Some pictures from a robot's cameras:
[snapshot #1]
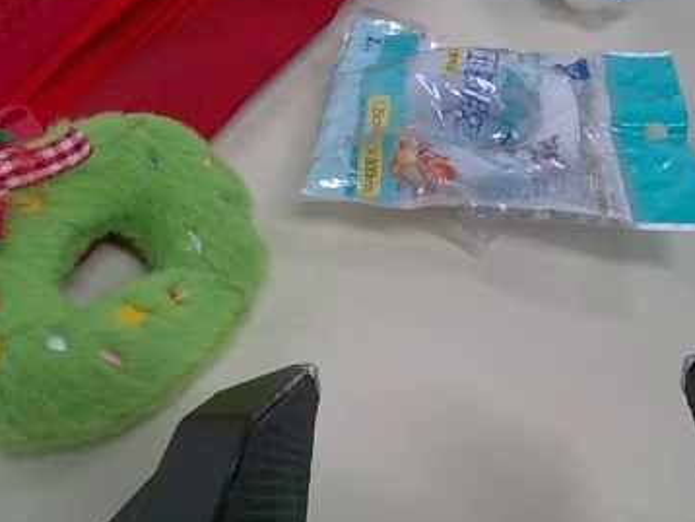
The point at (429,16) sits 23 centimetres from the camera.
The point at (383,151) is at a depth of 19 centimetres.
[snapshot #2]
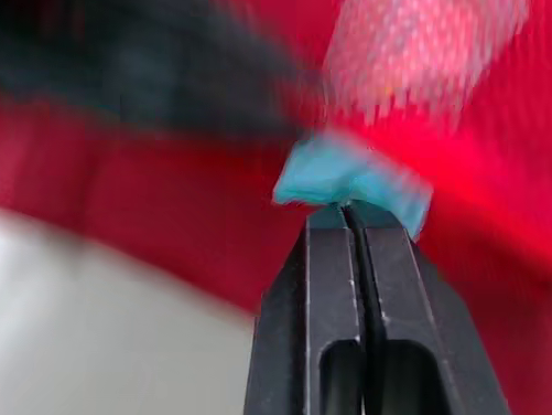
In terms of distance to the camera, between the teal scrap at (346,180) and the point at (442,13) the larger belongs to the point at (442,13).
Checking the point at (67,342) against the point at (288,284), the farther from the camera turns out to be the point at (67,342).
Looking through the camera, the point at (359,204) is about 8 centimetres away.
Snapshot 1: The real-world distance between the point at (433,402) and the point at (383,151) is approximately 7 centimetres.
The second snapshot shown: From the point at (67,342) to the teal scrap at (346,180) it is 9 centimetres.
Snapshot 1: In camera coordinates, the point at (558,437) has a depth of 14 centimetres.
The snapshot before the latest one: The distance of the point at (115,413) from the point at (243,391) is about 4 centimetres.
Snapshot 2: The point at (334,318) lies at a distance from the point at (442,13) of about 9 centimetres.
